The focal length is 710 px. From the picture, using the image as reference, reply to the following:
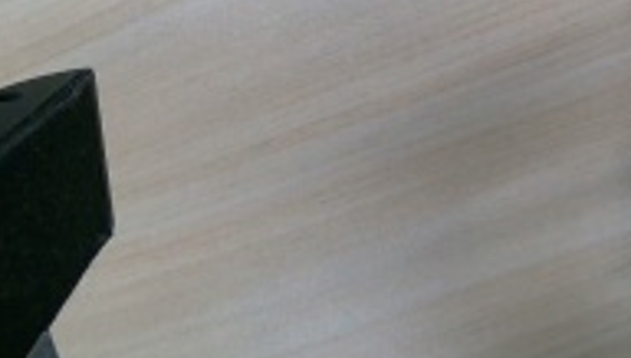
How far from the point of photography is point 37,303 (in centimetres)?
8.3

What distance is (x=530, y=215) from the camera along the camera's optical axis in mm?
147

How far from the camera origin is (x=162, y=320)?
17.1 centimetres

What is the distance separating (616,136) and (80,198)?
103mm

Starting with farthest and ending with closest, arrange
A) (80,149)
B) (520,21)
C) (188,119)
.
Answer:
(188,119)
(520,21)
(80,149)

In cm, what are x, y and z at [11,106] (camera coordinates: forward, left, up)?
(8.5, 3.4, 0.8)

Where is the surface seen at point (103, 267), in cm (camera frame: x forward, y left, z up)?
(17.3, 4.8, -2.0)

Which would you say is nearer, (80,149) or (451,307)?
(80,149)

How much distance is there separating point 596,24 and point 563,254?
0.159 ft

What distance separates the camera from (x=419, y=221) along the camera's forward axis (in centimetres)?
15.3

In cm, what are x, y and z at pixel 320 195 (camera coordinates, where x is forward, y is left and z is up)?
(15.8, -0.2, -0.3)

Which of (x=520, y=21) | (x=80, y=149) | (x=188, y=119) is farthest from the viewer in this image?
(x=188, y=119)

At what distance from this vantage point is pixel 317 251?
0.16m

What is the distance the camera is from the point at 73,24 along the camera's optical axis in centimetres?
16.9

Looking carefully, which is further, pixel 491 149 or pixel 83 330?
pixel 83 330

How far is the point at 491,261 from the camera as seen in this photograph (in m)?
0.15

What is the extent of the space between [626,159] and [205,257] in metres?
0.09

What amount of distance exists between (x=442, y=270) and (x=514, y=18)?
0.06 meters

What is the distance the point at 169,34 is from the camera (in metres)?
0.16

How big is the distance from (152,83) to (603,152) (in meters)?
0.10

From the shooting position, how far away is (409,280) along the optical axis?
15.5 centimetres

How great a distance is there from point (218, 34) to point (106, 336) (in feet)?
0.24

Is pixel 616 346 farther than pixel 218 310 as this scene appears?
No
